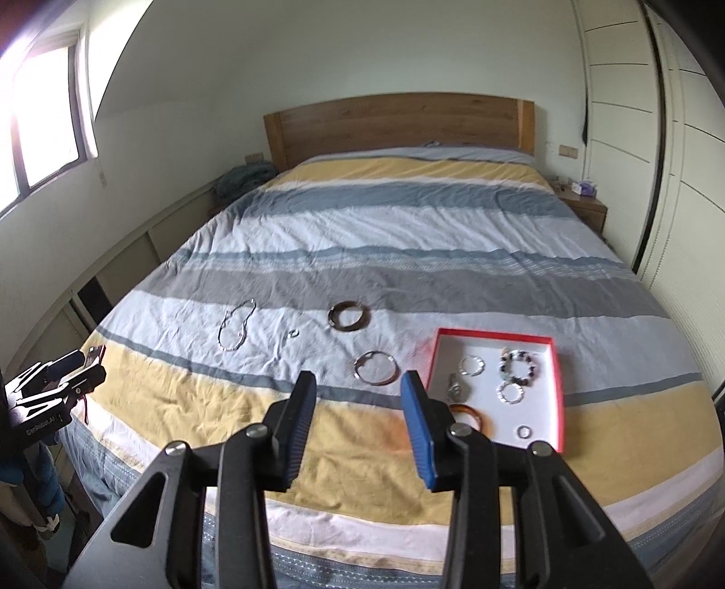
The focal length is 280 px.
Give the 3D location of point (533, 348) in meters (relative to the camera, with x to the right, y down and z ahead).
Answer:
(0.300, 0.074, 0.409)

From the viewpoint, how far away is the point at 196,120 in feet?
4.78

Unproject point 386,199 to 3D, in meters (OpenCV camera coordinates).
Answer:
(0.114, -0.431, 1.074)

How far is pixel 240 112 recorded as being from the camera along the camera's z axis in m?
1.62

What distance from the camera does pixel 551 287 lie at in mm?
534

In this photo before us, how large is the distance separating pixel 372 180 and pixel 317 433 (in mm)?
1257

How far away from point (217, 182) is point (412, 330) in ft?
6.61

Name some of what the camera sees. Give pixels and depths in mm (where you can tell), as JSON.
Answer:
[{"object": "amber bangle", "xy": [476, 417]}, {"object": "dark bangle", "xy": [349, 317]}, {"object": "beaded bracelet", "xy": [520, 366]}, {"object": "silver bangle", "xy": [376, 368]}, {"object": "chain necklace", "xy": [237, 324]}, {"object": "red-rimmed white tray", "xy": [558, 390], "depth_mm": 317}]

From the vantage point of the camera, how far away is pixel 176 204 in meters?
1.49

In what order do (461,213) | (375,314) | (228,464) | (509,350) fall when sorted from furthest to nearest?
(461,213) > (375,314) > (509,350) > (228,464)

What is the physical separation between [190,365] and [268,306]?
0.22m

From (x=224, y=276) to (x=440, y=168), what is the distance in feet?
3.86

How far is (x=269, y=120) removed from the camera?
160.7 centimetres

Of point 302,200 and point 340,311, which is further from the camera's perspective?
point 302,200

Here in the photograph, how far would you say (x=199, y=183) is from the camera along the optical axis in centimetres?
165.9

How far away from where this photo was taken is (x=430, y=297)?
565 mm

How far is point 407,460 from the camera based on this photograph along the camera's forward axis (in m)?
0.32

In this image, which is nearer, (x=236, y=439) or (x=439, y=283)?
(x=236, y=439)
